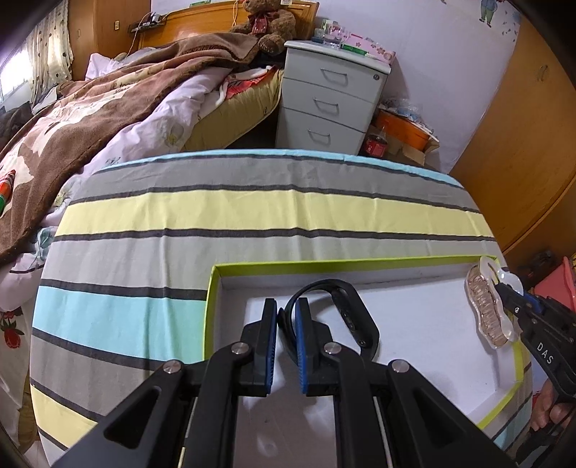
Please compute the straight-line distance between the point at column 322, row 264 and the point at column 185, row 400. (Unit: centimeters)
10.5 cm
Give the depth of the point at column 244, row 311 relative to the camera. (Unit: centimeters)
13.9 cm
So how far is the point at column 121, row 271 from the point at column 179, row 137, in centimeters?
40.8 cm
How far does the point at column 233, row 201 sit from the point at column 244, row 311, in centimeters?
10.0 cm
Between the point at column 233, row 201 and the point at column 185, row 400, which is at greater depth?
the point at column 233, row 201
